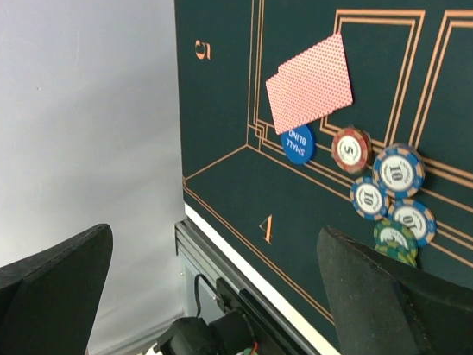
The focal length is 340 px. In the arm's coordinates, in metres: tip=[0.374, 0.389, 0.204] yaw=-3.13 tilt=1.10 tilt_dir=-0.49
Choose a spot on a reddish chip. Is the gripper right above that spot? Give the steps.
Reddish chip: pixel (350, 153)
Where the gripper would land: (451, 158)
Gap right in the image ≈ -0.080 m
Gap up in the image ≈ -0.018 m
Image right, in the arm's axes = (cos(yaw), sin(yaw)) = (cos(-3.13), sin(-3.13)) = (-1.000, -0.012)
Image up, in the arm's axes = (-sin(yaw), cos(yaw)) = (0.012, -1.000)
Move = gap right × image right + gap up × image up = -0.080 × (-1.000, -0.012) + (-0.018) × (0.012, -1.000) = (0.080, 0.019) m
Goal = tip + move = (0.374, 0.389) + (0.080, 0.019) = (0.454, 0.408) m
Length of the move = √(0.080² + 0.019²) = 0.082 m
Lined up (within 0.02 m)? 0.082 ≥ 0.02, so no
